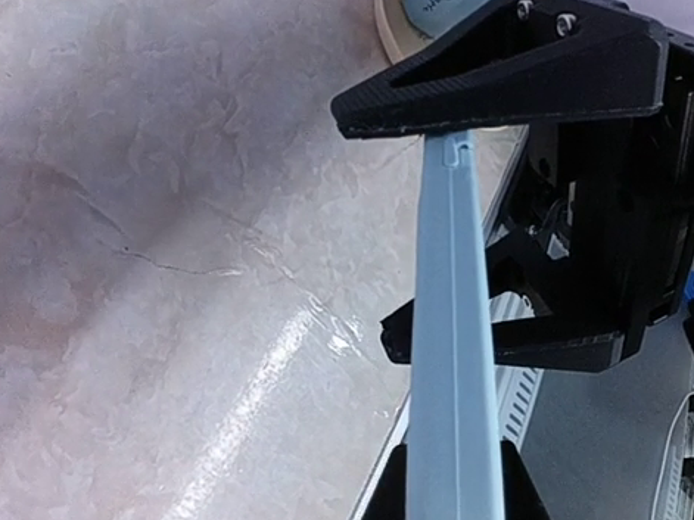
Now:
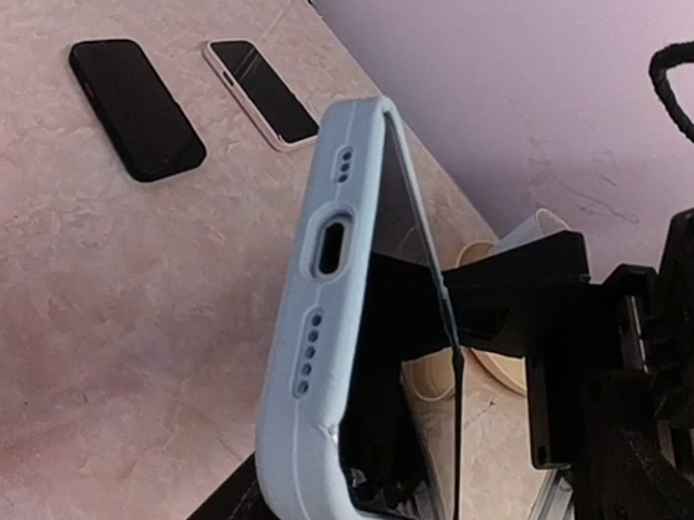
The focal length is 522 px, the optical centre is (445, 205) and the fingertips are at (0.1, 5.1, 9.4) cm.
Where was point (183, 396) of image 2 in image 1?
[40, 156]
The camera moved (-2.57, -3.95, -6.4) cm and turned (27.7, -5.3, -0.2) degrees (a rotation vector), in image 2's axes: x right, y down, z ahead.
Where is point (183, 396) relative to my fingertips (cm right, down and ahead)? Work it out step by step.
In image 1: (40, 156)
Lens distortion: too large to triangulate
Depth by eye ≈ 28.0 cm
Right of the camera ≈ -16.2 cm
Down from the camera ≈ 11.8 cm
From the fingertips = (right, down, depth) − fingertips = (-16.2, 11.8, 28.0) − (0.1, 5.1, 9.4) = (-16.3, 6.7, 18.6) cm
Between the fingers? no
